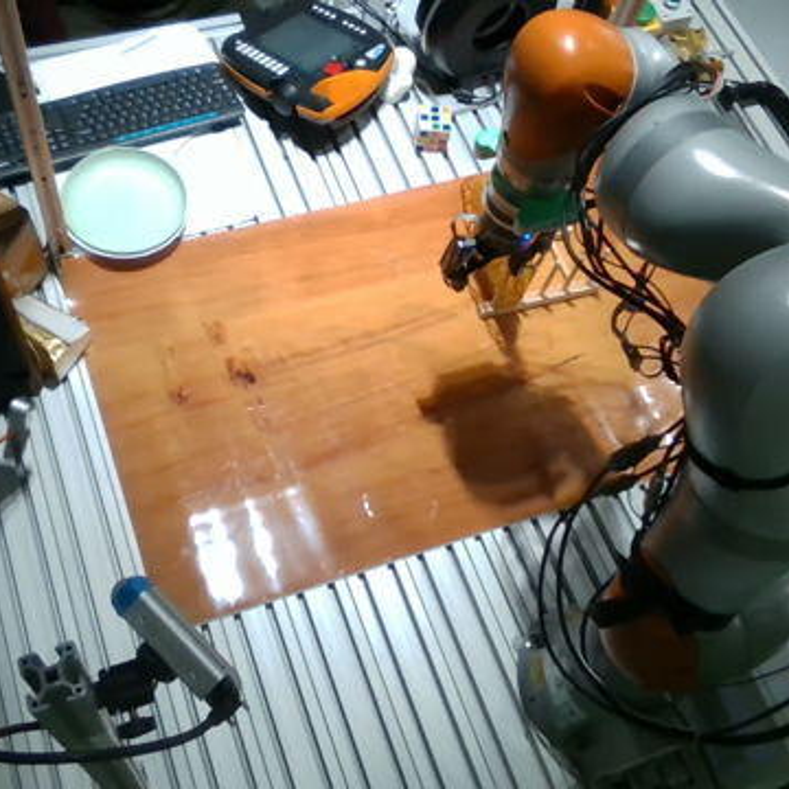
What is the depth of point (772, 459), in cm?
75.9
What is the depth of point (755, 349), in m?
0.700
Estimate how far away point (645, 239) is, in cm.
85.4
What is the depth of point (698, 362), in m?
0.740
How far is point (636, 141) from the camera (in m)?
0.863
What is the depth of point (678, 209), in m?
0.825
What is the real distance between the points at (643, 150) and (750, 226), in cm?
11.4
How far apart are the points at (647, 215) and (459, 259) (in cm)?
41.5
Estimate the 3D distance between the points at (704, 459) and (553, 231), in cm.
51.1
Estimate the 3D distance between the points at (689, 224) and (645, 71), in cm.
24.8
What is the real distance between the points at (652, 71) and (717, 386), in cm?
41.9
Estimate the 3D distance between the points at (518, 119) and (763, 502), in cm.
45.6
